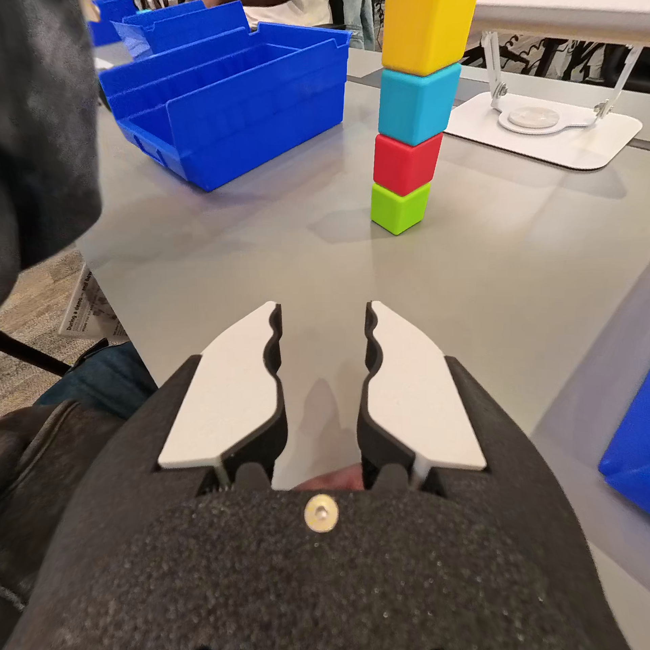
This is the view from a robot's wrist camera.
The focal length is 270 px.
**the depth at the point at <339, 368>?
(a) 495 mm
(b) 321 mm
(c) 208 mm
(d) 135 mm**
c

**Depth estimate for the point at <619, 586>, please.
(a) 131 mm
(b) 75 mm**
a

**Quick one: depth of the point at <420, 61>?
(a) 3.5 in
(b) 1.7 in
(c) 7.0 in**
c

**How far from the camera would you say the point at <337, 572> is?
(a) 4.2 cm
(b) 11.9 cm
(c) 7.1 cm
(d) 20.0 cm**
a

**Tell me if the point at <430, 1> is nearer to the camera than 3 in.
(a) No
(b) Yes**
a

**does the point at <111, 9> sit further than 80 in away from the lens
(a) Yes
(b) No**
b

